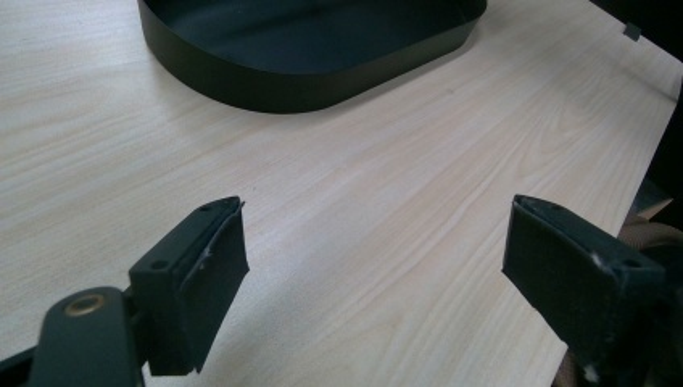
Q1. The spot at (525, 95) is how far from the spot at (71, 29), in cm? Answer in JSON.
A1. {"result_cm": 32.3}

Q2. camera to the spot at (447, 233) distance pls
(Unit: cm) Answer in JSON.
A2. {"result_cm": 19.2}

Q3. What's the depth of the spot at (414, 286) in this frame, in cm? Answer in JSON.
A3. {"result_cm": 16.9}

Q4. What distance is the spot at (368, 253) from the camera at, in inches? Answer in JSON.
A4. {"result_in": 6.8}

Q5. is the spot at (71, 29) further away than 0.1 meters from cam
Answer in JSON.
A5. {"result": true}

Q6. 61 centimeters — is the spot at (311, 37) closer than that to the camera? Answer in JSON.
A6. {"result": true}

